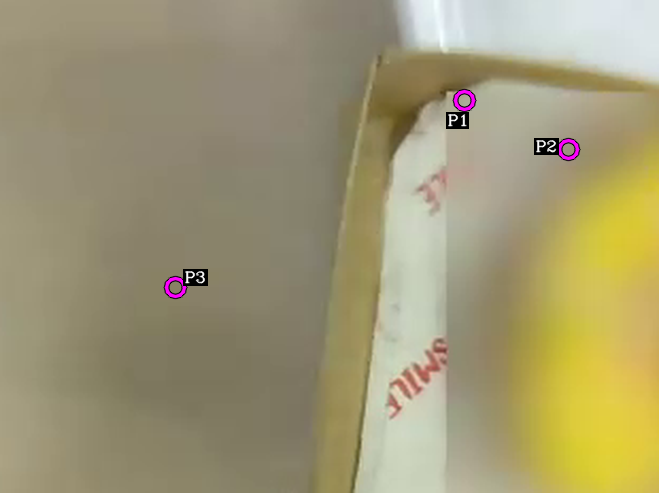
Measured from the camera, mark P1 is 7.8 in away.
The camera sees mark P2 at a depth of 8.0 in.
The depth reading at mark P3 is 10.7 in.
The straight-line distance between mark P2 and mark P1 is 1.3 in.
